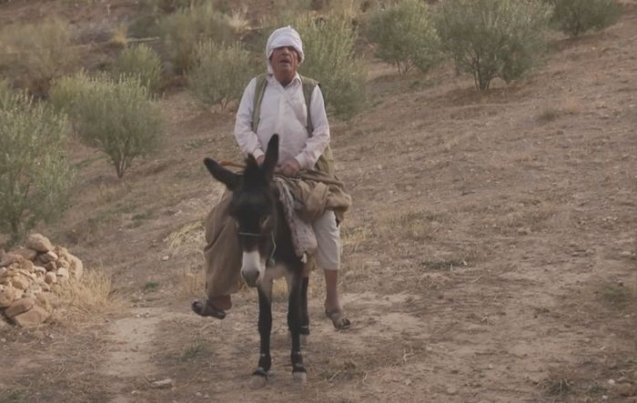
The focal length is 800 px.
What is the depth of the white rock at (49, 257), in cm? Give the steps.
Edge pixels: (39, 258), (58, 255)
True size ≈ 19.0 cm
Size in pixels = √((58 - 39)² + (258 - 255)²) = 19 px
Depth = focal length × true size / size in pixels = 800 × 19.0 / 19 = 800.0 cm
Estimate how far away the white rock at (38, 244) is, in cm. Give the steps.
Edge pixels: (27, 238), (53, 249)
True size ≈ 28.1 cm
Size in pixels = √((53 - 27)² + (249 - 238)²) = 28 px
Depth = focal length × true size / size in pixels = 800 × 28.1 / 28 = 802.9 cm
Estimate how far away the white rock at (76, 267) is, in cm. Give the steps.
Edge pixels: (71, 254), (77, 278)
True size ≈ 25.0 cm
Size in pixels = √((77 - 71)² + (278 - 254)²) = 25 px
Depth = focal length × true size / size in pixels = 800 × 25.0 / 25 = 800.0 cm
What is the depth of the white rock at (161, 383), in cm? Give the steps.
Edge pixels: (150, 385), (174, 382)
True size ≈ 15.7 cm
Size in pixels = √((174 - 150)² + (385 - 382)²) = 24 px
Depth = focal length × true size / size in pixels = 800 × 15.7 / 24 = 523.3 cm
